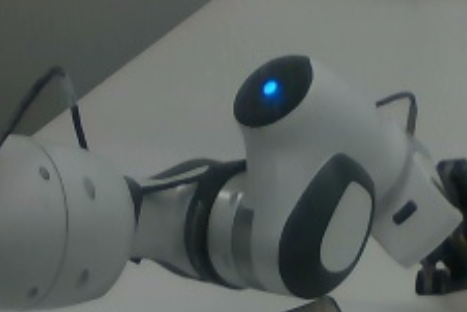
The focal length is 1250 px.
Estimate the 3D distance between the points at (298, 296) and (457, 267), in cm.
25.6
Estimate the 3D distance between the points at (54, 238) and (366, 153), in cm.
30.7
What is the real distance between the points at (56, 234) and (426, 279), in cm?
45.1
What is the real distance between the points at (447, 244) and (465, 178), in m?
0.070
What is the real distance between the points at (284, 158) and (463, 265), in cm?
28.7
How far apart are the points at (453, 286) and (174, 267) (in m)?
0.264
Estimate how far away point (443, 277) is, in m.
1.111
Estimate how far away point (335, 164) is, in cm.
93.3
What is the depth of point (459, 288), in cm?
112.8
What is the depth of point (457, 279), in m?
1.125
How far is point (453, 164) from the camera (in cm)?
114.1
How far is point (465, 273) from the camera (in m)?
1.148
